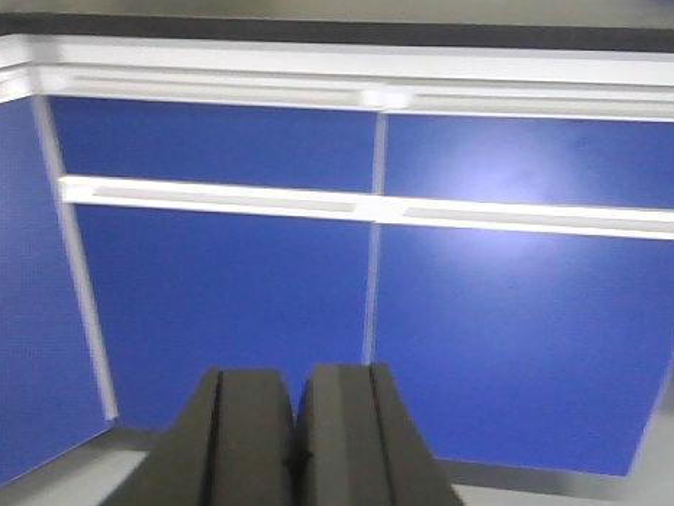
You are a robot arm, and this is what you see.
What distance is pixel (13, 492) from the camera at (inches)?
Close to 44.1 inches.

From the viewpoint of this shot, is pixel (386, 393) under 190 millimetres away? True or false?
true

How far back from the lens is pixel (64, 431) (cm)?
The camera is 104.6 centimetres from pixel (64, 431).

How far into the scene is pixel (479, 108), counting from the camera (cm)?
Looks like 76.4 centimetres.

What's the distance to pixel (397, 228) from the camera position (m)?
Maybe 0.856 metres.

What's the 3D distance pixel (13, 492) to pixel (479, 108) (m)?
That's roughly 0.917 metres.

